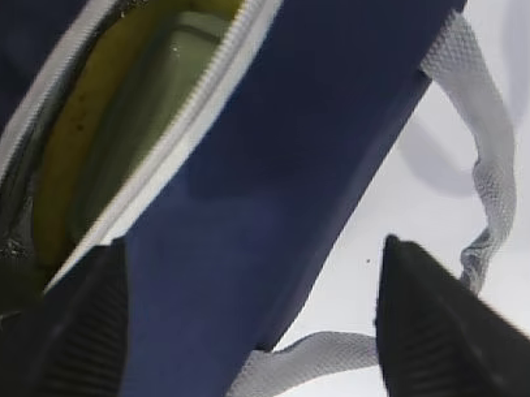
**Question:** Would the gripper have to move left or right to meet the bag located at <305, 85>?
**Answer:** Right.

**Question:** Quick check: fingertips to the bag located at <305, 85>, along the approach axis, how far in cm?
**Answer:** 5.0 cm.

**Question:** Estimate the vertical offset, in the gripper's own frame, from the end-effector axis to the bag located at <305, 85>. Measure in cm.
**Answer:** Up by 2.3 cm.

